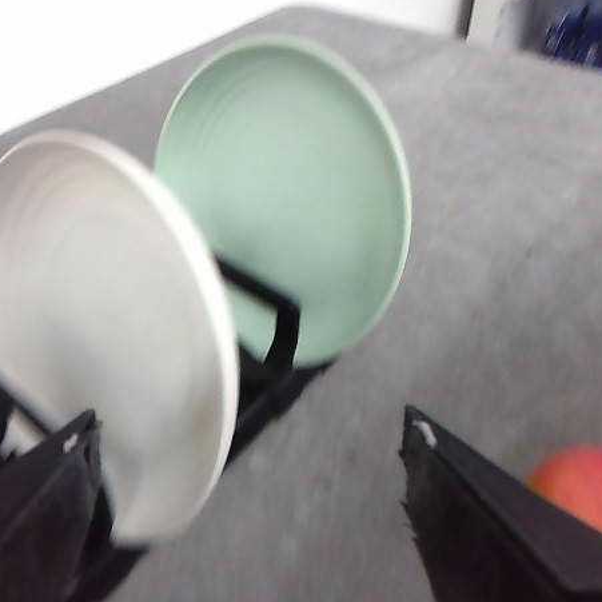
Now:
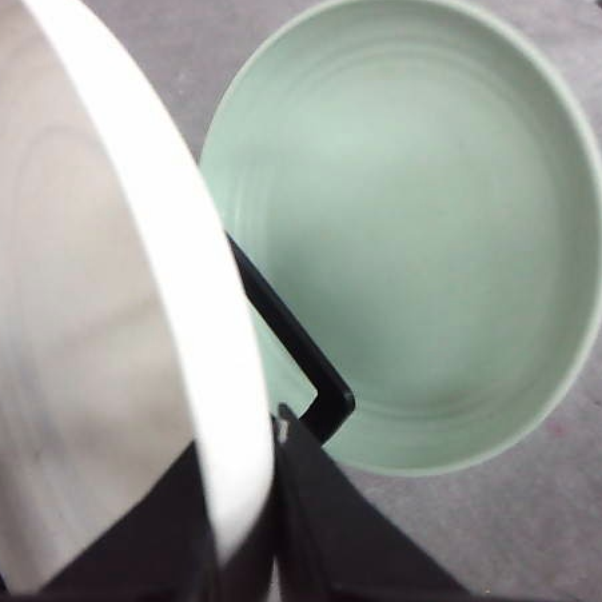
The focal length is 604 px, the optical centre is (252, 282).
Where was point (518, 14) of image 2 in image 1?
[372, 56]
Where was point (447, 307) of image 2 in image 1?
[343, 226]
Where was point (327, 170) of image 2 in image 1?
[239, 173]
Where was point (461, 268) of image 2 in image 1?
[340, 197]
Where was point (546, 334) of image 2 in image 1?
[398, 209]
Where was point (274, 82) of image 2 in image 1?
[185, 130]
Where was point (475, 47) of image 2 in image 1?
[292, 60]
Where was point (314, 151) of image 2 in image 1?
[227, 165]
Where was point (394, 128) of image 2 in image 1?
[269, 129]
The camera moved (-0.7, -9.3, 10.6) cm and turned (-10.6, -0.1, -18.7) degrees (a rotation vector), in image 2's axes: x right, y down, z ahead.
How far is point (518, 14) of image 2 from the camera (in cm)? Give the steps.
Match in image 1: (372, 56)
Lens distortion: small
Without the rotation = (372, 56) rotated by (10.6, 0.1, 18.7) degrees = (474, -23)
Shift in x = 474 - 518 = -44 px
Pixels from centre = 474 - 252 = 222 px
Depth = (focal length · move right - pixels from centre · move ahead) / shift = (604 · (-0.7) - 222 · 10.6) / (-44) = (-422.8 - 2353.2) / (-44) = -2776 / (-44) = 63.1 cm
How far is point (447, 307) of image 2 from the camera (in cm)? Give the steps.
Match in image 1: (343, 226)
Lens distortion: small
Without the rotation = (343, 226) rotated by (10.6, 0.1, 18.7) degrees = (379, 146)
Shift in y = 146 - 307 = -161 px
Pixels from centre = 146 - 282 = -136 px
Depth = (focal length · move down - pixels from centre · move ahead) / shift = (604 · (-9.3) - (-136) · 10.6) / (-161) = (-5617.2 - (-1441.6)) / (-161) = -4175.6 / (-161) = 25.9 cm
